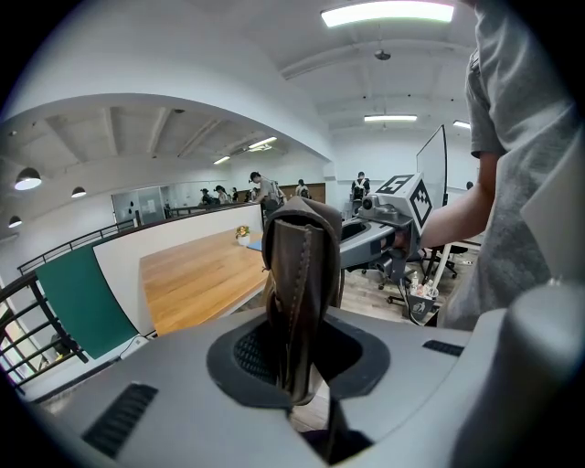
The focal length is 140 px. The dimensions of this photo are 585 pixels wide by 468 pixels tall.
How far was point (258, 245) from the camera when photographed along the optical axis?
0.964m

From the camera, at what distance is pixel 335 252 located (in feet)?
0.237

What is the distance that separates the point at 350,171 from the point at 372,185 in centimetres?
81.3

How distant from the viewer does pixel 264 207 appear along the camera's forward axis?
6.180 ft

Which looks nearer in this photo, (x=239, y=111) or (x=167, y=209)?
(x=239, y=111)

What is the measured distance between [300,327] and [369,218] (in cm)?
19.7

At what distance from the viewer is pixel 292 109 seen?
2.233 metres

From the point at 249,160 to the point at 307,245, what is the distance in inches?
274.48

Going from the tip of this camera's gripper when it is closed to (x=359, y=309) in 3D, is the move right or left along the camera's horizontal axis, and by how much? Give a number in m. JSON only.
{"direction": "right", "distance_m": 0.692}

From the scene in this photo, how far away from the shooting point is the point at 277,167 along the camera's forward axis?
17.340 ft

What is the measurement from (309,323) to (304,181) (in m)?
5.258

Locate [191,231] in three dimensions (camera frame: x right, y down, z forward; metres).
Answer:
(-0.942, -0.025, 1.137)

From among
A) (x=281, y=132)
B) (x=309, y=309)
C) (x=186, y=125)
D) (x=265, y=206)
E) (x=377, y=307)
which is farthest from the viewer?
(x=186, y=125)

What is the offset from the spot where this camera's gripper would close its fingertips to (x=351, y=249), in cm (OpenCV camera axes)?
(6.1, -3.6, 4.2)

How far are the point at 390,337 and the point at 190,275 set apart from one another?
79.4 cm

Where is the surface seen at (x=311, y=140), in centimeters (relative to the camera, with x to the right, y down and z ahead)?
(46.7, -225.2, 291.8)

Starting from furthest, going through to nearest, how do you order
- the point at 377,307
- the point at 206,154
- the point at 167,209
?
1. the point at 206,154
2. the point at 167,209
3. the point at 377,307

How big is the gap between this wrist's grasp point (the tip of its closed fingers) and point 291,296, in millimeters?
41

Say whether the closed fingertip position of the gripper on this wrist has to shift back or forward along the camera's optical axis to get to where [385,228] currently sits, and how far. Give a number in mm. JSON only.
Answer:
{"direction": "forward", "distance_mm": 56}

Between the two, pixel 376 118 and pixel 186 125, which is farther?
pixel 186 125

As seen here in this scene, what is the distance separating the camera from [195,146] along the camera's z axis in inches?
173.94

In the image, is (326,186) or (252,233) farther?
(326,186)

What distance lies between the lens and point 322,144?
344.1 centimetres

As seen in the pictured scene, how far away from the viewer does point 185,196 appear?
542.9 centimetres

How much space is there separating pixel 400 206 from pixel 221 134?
601.2 cm

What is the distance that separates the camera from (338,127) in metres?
3.606

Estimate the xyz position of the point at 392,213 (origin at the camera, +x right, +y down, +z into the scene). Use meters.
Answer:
(0.145, -0.030, 0.173)
